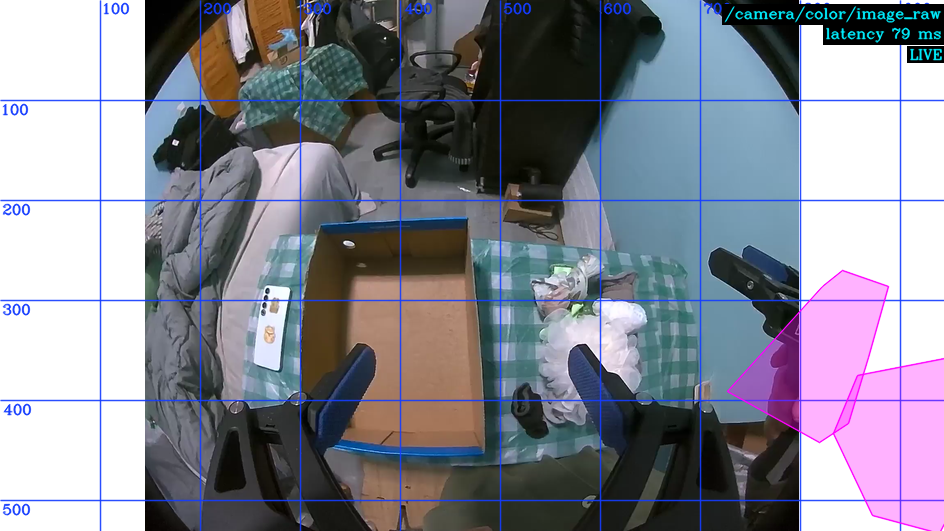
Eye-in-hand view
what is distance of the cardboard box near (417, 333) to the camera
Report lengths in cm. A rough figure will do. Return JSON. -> {"estimate_cm": 39}
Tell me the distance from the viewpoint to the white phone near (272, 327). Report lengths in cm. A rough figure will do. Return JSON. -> {"estimate_cm": 35}
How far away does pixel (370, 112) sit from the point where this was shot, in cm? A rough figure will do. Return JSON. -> {"estimate_cm": 163}
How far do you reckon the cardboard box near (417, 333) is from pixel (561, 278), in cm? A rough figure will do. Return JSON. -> {"estimate_cm": 25}
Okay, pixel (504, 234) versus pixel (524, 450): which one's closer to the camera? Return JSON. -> {"estimate": "pixel (524, 450)"}
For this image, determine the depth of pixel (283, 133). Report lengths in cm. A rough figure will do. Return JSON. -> {"estimate_cm": 116}
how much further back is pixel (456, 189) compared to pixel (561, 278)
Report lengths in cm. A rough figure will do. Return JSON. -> {"estimate_cm": 99}
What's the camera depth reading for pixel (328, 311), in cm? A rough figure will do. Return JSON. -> {"estimate_cm": 34}
